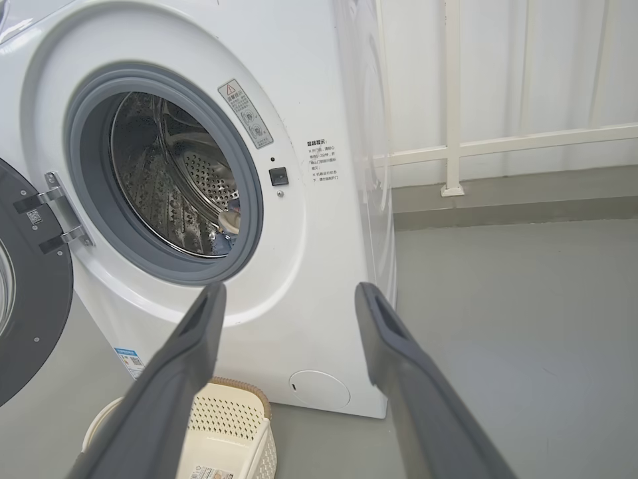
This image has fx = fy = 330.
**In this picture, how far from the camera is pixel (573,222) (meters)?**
About 1.02m.

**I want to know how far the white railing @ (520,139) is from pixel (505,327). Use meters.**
About 0.63m.

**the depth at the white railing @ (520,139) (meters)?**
About 1.05m.

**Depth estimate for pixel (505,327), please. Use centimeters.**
About 72cm.

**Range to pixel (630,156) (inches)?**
About 44in.

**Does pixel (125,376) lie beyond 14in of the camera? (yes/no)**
Yes.

